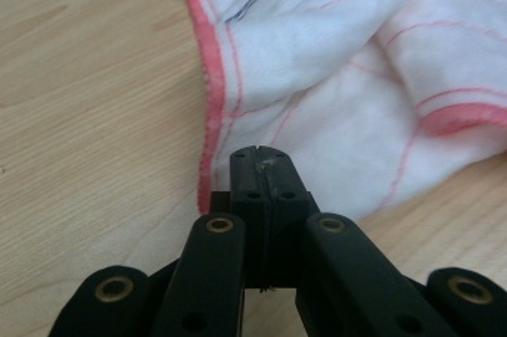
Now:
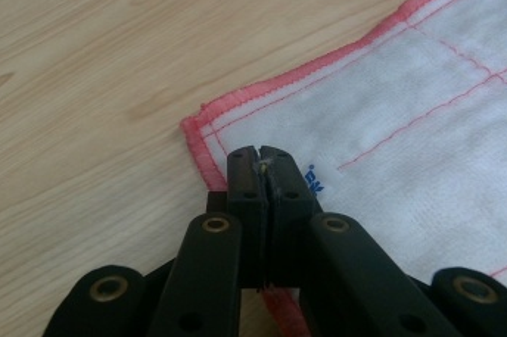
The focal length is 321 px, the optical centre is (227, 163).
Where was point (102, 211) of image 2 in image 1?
[132, 84]
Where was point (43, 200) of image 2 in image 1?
[88, 80]
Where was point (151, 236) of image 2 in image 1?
[167, 97]
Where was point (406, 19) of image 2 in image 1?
out of view
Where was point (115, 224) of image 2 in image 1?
[142, 91]
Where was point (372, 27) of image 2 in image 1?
out of view
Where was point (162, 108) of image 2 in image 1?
[179, 21]
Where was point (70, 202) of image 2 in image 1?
[108, 80]
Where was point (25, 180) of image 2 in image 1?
[75, 68]
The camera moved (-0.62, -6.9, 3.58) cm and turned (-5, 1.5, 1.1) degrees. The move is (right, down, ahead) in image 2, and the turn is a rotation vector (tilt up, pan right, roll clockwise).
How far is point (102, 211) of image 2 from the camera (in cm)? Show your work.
In image 1: (132, 84)
Lens distortion: small
Without the rotation = (132, 84) rotated by (5, -1.5, -1.1) degrees = (118, 55)
Shift in y = 55 - 211 = -156 px
Pixels from centre = 55 - 163 = -108 px
Depth = (focal length * move down - pixels from centre * move ahead) / shift = (321 * (-6.9) - (-108) * 3.58) / (-156) = (-2214.9 - (-386.64)) / (-156) = -1828.26 / (-156) = 11.7 cm
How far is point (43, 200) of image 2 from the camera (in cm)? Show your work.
In image 1: (88, 80)
Lens distortion: small
Without the rotation = (88, 80) rotated by (5, -1.5, -1.1) degrees = (72, 51)
Shift in y = 51 - 200 = -149 px
Pixels from centre = 51 - 163 = -112 px
Depth = (focal length * move down - pixels from centre * move ahead) / shift = (321 * (-6.9) - (-112) * 3.58) / (-149) = (-2214.9 - (-400.96)) / (-149) = -1813.94 / (-149) = 12.2 cm
